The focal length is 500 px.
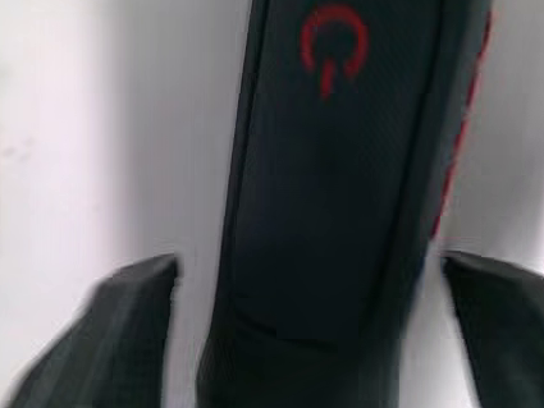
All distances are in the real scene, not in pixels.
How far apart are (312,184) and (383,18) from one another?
26mm

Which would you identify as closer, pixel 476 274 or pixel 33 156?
pixel 476 274

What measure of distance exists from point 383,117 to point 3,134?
11.1 centimetres

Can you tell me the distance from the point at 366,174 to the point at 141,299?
0.138ft

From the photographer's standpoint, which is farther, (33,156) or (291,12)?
(33,156)

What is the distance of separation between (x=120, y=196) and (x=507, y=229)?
0.094 meters

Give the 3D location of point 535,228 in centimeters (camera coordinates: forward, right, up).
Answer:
(9.8, 5.2, -0.5)

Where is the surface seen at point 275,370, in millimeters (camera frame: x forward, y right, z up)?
(88, 1, -30)

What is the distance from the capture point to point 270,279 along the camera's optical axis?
86 millimetres

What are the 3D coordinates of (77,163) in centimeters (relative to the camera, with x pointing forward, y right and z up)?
(13.5, -5.2, 1.1)

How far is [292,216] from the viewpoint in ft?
0.270

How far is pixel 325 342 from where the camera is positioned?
8.5 centimetres

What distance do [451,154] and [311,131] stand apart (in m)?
0.022

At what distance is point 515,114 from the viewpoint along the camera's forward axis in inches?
3.70

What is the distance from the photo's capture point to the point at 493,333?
82mm

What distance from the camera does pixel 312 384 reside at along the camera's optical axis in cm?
8.7

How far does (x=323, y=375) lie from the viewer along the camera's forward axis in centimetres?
8.7

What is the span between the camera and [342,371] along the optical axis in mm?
86

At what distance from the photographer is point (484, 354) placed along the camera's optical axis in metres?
0.085
